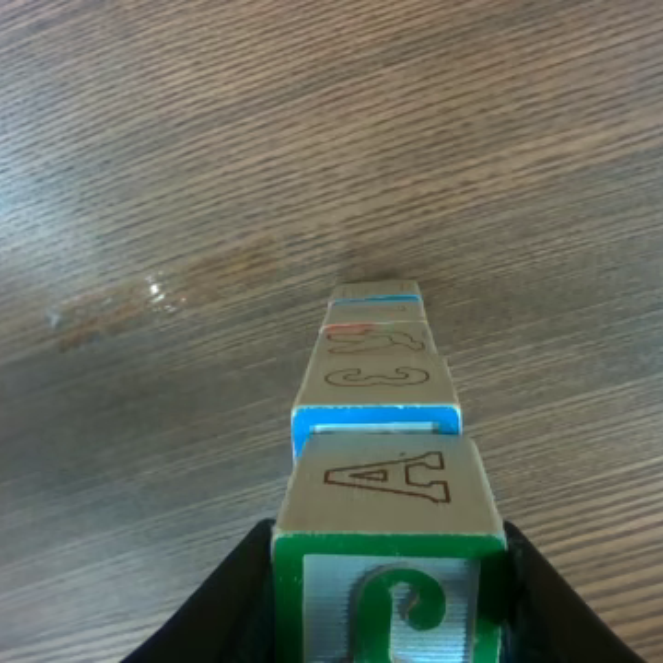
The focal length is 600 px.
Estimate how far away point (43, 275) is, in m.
0.22
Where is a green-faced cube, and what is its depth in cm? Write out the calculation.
Pixel: (387, 546)
Opposite edges: (273, 547), (503, 547)
Size in the image = 503 - 273 = 230 px
Actual size ≈ 2.9 cm
Depth = focal length * actual size / size in the image = 600 * 2.9 / 230 = 7.6 cm
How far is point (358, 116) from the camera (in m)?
0.20
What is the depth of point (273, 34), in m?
0.20
